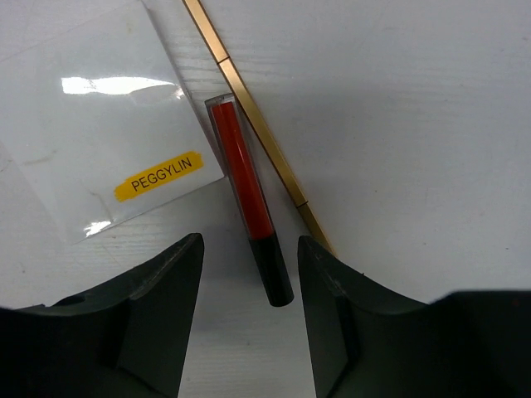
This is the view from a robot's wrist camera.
**Let me know the depth of the thin gold pencil.**
approximately 5.8 in

**what depth is the black cap at**
approximately 6.2 in

**Compared to 0.96 in, is the black cap wider?**
no

